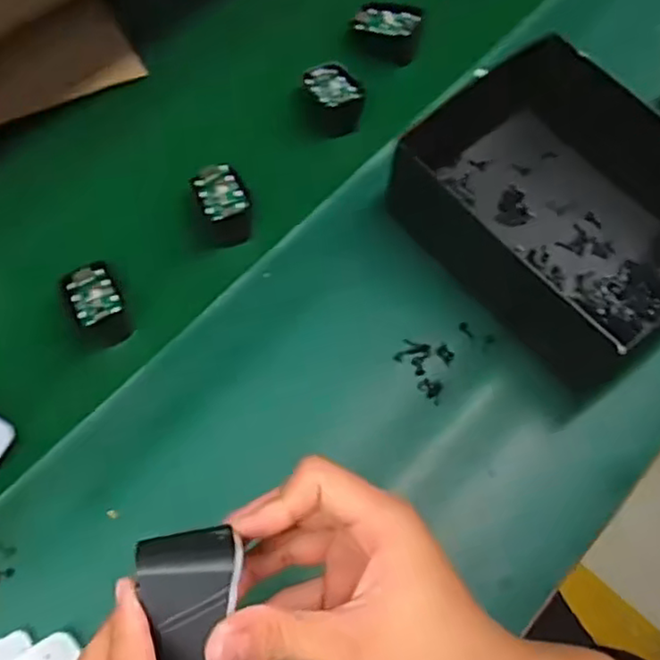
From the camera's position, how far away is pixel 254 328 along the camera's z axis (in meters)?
0.561

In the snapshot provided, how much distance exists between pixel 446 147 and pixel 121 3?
1.347 feet

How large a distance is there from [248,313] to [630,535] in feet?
3.171

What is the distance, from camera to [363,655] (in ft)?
0.831

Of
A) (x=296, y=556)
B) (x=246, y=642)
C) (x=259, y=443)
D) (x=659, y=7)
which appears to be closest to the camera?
(x=246, y=642)

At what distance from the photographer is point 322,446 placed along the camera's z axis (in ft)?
1.752

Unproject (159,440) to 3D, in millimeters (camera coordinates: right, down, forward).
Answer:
(-137, 90, 527)

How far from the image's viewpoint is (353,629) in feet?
0.840

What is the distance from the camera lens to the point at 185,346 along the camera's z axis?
21.54 inches

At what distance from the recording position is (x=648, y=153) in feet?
1.879

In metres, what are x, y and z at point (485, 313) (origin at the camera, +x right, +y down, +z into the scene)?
(0.128, -0.012, 0.551)

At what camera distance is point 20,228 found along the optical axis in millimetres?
725

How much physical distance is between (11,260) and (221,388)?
32.6 cm

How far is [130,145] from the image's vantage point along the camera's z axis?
0.736 m

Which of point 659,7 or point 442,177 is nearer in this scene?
point 442,177

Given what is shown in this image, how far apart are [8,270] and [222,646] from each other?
0.594 meters

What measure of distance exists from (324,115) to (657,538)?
964 millimetres

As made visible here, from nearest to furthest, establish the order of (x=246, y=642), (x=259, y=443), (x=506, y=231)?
(x=246, y=642), (x=259, y=443), (x=506, y=231)

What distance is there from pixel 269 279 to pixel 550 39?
12.22 inches

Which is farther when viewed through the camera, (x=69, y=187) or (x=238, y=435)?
(x=69, y=187)

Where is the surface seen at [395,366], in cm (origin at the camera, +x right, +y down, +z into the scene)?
(5.2, 3.1, 53.2)

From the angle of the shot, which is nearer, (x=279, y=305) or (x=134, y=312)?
(x=279, y=305)

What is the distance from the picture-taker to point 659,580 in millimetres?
1152
